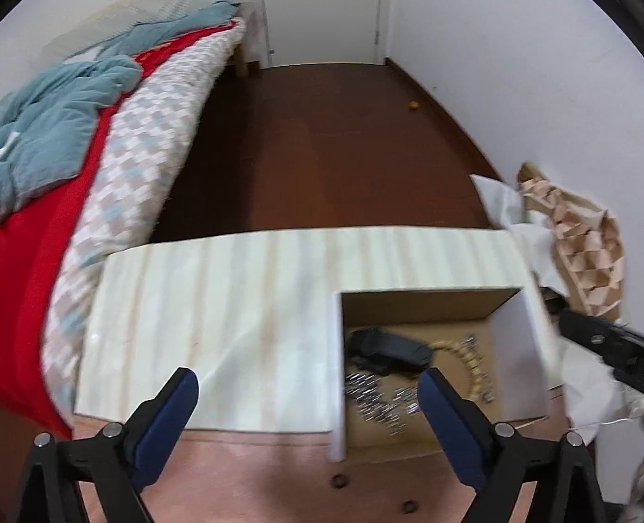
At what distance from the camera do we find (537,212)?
0.65 metres

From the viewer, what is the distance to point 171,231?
0.89 meters

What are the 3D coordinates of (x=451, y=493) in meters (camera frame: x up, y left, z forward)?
(-0.208, -0.126, 0.176)

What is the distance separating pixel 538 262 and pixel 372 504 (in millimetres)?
711

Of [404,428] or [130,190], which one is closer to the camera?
[404,428]

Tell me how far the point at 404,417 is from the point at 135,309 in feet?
1.00

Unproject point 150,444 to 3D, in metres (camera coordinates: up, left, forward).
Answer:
(-0.053, 0.051, 0.060)

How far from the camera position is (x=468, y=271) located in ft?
1.00

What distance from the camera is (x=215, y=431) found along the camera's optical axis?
206 millimetres

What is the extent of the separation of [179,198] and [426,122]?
126.5 cm

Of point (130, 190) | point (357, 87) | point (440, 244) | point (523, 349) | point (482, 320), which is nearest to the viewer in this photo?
point (523, 349)

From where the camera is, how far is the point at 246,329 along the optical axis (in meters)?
0.26

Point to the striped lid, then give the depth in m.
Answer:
[220, 317], 0.267 m

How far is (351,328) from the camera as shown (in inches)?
10.25

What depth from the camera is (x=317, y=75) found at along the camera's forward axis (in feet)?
5.38

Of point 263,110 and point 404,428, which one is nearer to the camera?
point 404,428

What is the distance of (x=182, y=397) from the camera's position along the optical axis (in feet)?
0.29

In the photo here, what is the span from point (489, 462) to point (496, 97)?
50.72 inches
